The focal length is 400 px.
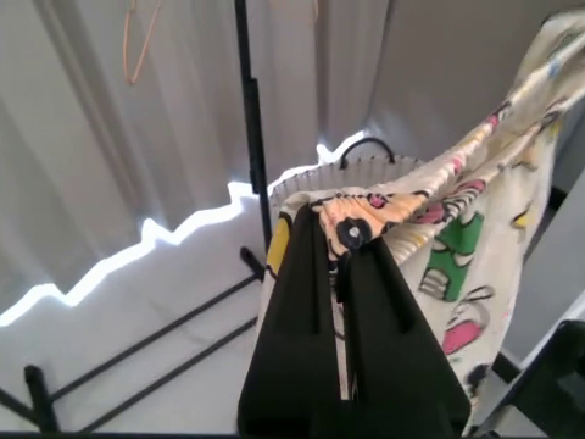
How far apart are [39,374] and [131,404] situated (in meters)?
0.288

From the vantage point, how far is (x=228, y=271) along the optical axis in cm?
140.8

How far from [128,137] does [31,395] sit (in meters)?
0.770

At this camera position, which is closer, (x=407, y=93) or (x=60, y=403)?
(x=60, y=403)

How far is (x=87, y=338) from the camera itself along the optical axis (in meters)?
1.224

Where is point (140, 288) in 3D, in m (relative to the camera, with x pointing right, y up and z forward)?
(-0.518, -0.234, 1.346)

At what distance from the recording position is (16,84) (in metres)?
0.941

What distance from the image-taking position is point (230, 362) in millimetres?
1173

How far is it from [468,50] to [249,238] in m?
1.045

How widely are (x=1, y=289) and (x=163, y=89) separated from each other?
2.659ft

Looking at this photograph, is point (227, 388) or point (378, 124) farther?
point (378, 124)

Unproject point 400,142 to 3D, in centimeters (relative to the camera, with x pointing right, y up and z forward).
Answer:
(48.2, 34.9, 179.5)

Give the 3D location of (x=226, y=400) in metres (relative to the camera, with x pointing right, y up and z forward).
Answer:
(-0.186, -0.502, 1.096)

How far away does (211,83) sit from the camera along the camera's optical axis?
4.064 feet

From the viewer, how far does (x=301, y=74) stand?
1440mm

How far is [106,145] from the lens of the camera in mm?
1173

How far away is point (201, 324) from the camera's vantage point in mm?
1260

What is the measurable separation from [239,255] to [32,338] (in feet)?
2.276

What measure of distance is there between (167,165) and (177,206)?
189mm

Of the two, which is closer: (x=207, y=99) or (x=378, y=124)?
(x=207, y=99)

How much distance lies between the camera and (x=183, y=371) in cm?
115.1
